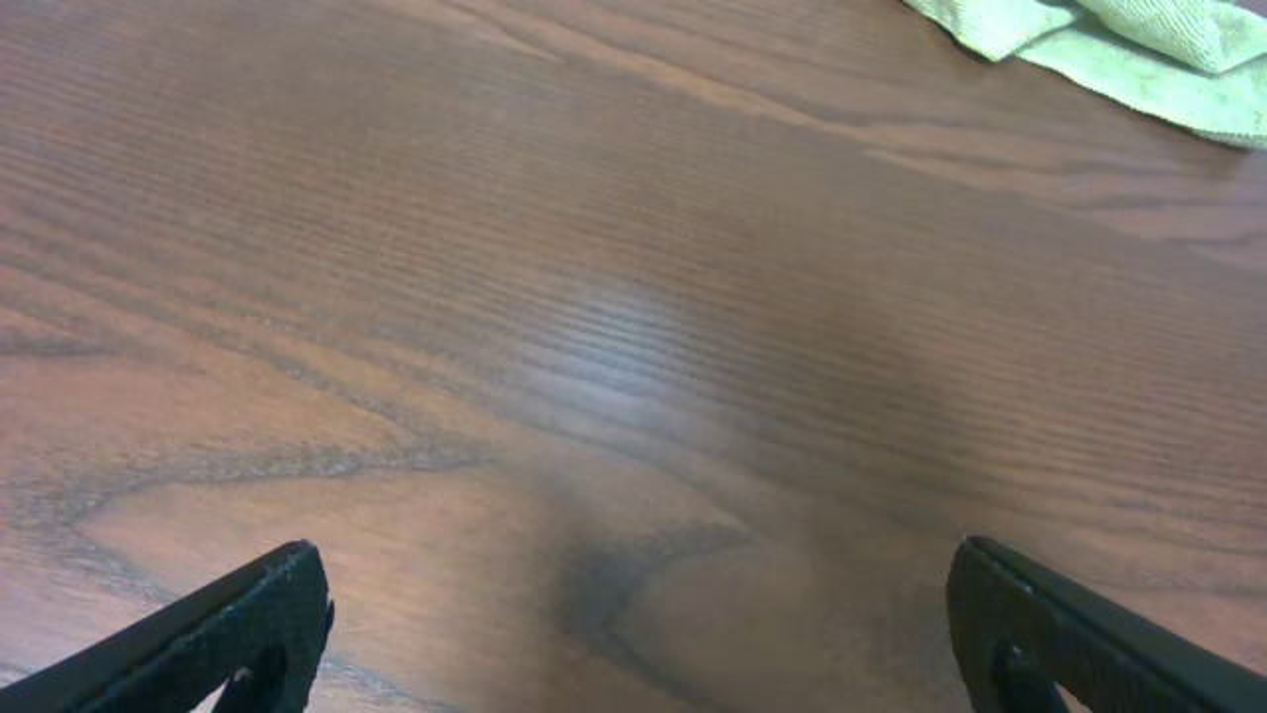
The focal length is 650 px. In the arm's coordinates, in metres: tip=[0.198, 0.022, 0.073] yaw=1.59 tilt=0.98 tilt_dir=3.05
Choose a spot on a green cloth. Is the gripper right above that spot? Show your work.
Green cloth: at (1109, 30)
Spot straight below the gripper: (577, 653)
Offset right in the picture ≈ 0.277 m
Offset up in the picture ≈ 0.316 m
Picture right, in the arm's axes = (cos(yaw), sin(yaw)) = (cos(1.59), sin(1.59)) = (-0.019, 1.000)
Picture up, in the arm's axes = (-sin(yaw), cos(yaw)) = (-1.000, -0.019)
Move = offset right × picture right + offset up × picture up = 0.277 × (-0.019, 1.000) + 0.316 × (-1.000, -0.019) = (-0.321, 0.271) m
Target = tip + move = (0.198, 0.022) + (-0.321, 0.271) = (-0.123, 0.293) m
Distance to move = √((-0.321)² + 0.271²) = 0.420 m
Lined up (within 0.02 m)? 0.420 ≥ 0.02, so no
